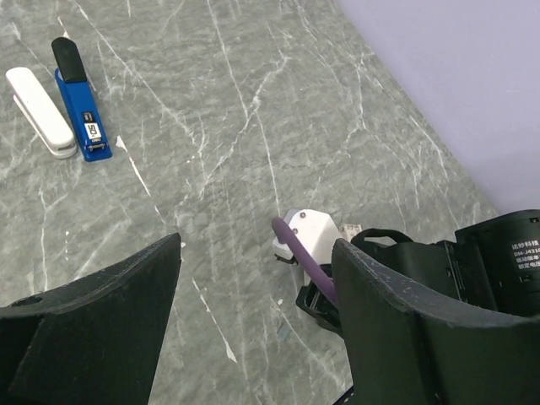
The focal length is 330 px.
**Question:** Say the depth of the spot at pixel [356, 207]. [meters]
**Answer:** roughly 0.53 m

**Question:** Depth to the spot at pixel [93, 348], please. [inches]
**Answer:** roughly 3 in

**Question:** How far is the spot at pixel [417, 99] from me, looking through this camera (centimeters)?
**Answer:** roughly 73 cm

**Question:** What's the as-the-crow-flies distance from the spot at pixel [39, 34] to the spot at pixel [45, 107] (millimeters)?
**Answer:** roughly 171 mm

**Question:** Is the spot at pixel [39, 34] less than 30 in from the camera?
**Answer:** yes

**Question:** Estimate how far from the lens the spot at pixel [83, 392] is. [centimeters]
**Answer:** roughly 8 cm

